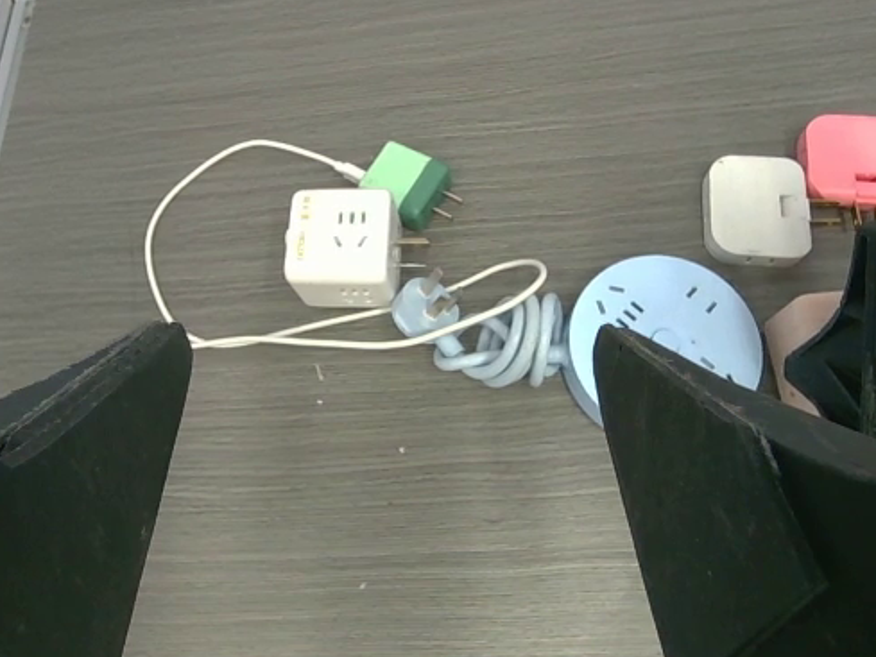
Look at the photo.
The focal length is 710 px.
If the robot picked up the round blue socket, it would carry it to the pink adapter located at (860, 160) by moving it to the right in the frame.
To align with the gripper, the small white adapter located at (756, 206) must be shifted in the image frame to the left.
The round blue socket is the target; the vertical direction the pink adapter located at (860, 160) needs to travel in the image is down.
